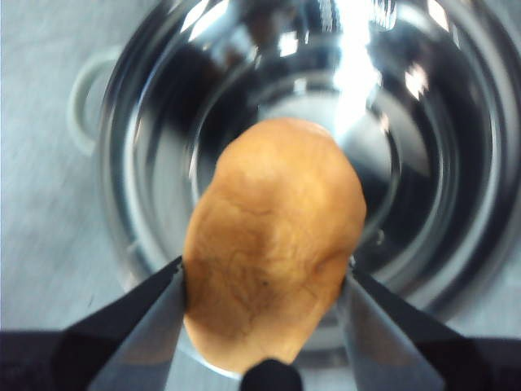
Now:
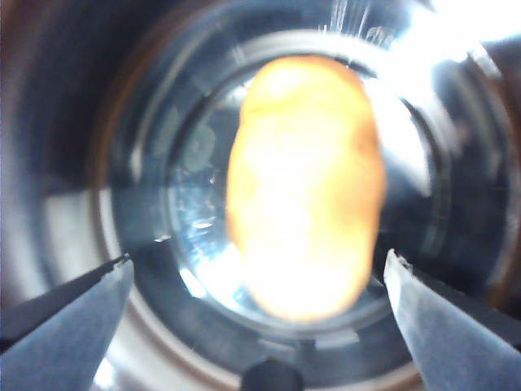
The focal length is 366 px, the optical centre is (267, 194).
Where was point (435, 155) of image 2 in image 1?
[391, 136]
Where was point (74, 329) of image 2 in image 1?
on the gripper
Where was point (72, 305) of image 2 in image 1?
on the gripper
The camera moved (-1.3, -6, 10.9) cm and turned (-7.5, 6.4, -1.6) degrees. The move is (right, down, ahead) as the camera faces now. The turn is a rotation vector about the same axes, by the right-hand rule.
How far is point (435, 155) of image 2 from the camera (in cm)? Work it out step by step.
Match in image 1: (391, 136)
Lens distortion: small
Corrected for the turn = (391, 136) rotated by (7.5, -6.4, 1.6) degrees = (352, 91)
Disparity in x = 352 − 435 = -83 px
Pixels from centre = 352 − 267 = 85 px
Depth = (focal length × move right − pixels from centre × move ahead) ÷ disparity = (366 × (-1.3) − 85 × 10.9) ÷ (-83) = (-475.8 − 926.5) ÷ (-83) = -1402.3 ÷ (-83) = 16.9 cm
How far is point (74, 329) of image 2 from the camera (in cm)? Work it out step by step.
Match in image 1: it moves with the camera, so can't triangulate
Depth ≈ 8.1 cm
